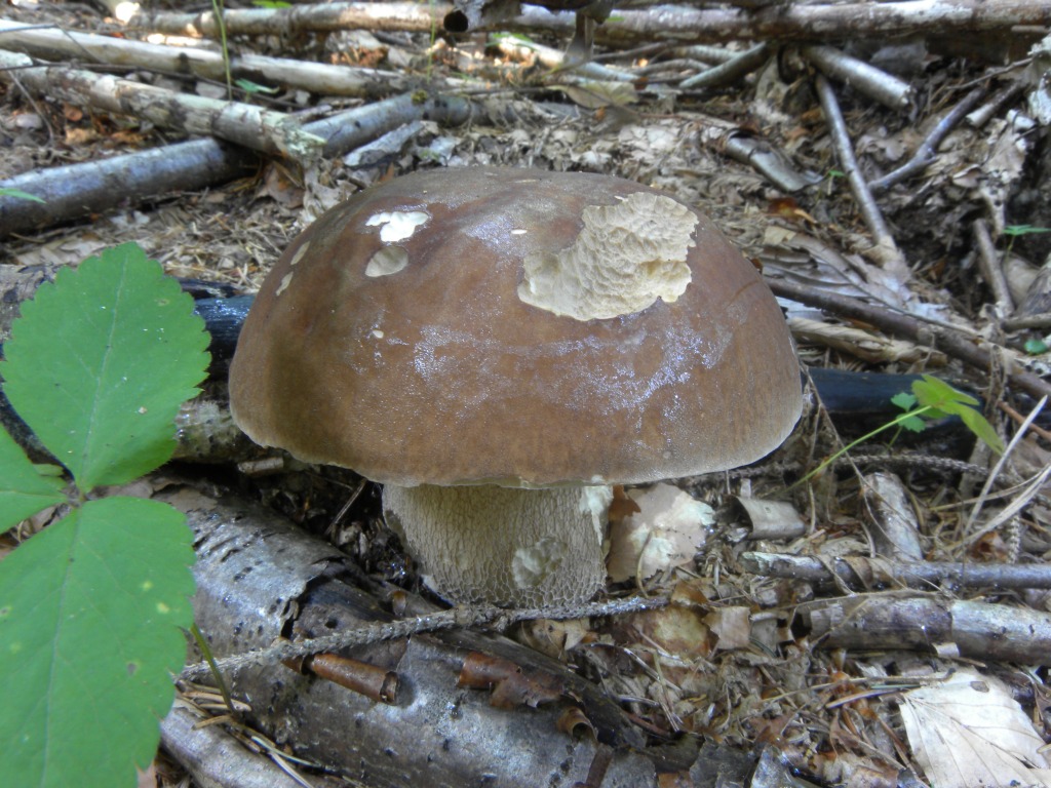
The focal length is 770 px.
Estimate the camera's range to the small stick located at (420, 626). Give it in centimeters. No need to be exact.
Approx. 17cm.
Which has the lower depth value, the white mushroom stem located at (504, 541) or the small green plant located at (926, 410)?
The white mushroom stem.
